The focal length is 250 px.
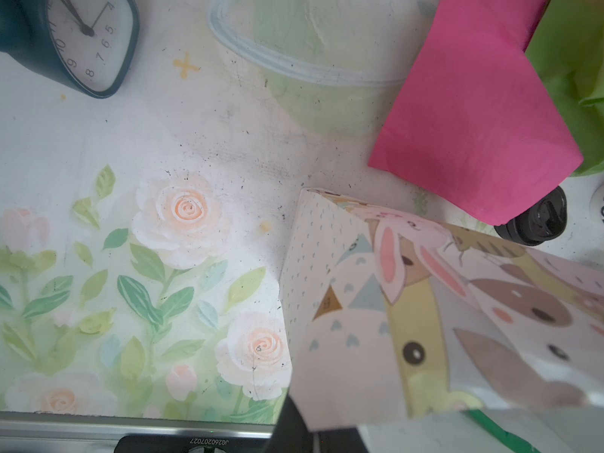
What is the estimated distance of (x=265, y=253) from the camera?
0.296 metres

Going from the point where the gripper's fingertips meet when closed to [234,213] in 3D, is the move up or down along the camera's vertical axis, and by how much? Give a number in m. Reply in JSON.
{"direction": "up", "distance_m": 0.062}

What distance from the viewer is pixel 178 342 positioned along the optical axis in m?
0.297

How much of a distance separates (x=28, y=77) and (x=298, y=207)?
263 millimetres

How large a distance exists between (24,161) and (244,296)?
235 millimetres

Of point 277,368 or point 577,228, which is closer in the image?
point 277,368

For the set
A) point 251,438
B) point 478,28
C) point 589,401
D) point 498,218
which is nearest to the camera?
point 589,401

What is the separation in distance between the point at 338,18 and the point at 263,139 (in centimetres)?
14.8

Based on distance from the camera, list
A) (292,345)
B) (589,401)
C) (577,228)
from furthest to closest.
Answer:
(577,228)
(292,345)
(589,401)

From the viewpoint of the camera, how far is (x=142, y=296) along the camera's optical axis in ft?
0.927

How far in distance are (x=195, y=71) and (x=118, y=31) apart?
0.061 meters

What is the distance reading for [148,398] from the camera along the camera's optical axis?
11.87 inches

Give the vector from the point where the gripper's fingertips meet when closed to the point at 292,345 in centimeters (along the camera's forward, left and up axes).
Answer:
(12.3, 1.3, -4.6)

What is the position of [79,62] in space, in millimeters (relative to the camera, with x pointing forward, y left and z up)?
(201, 168, 117)

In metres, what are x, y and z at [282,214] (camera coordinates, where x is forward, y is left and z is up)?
(0.293, 0.022, 0.013)

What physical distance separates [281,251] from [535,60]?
354mm

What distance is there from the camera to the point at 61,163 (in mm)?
252

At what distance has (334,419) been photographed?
63mm

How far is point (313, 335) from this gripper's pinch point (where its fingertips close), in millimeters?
20

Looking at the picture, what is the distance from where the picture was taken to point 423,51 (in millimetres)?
251

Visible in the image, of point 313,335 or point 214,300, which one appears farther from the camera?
point 214,300

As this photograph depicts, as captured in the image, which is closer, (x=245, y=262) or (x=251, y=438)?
(x=245, y=262)

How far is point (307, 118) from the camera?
0.919 ft

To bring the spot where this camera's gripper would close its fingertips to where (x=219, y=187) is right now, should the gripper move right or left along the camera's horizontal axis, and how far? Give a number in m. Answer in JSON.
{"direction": "left", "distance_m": 0.094}

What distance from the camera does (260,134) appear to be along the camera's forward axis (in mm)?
275

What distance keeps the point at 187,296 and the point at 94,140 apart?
169 mm

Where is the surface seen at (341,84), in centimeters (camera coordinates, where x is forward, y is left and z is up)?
(28.0, -4.5, 15.0)
